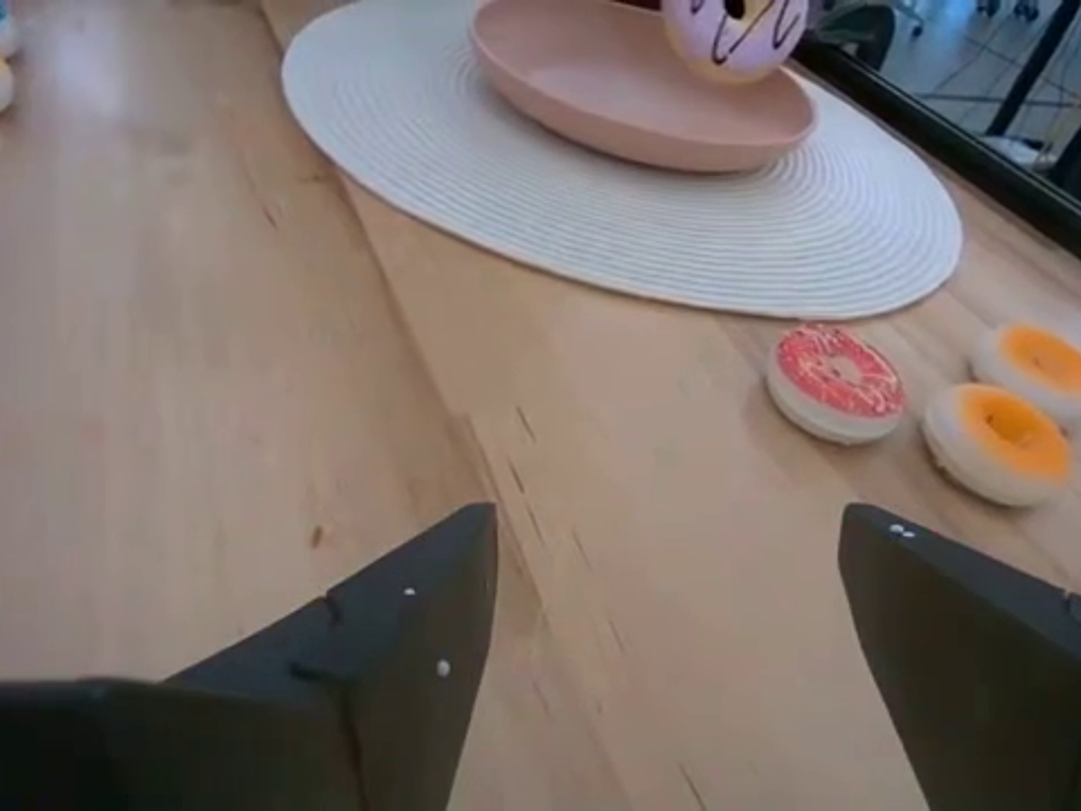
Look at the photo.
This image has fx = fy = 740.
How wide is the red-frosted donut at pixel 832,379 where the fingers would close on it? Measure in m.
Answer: 0.05 m
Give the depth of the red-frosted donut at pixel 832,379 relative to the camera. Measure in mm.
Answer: 245 mm
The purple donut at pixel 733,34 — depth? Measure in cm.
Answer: 37 cm
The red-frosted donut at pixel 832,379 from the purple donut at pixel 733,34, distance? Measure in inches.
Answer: 9 in
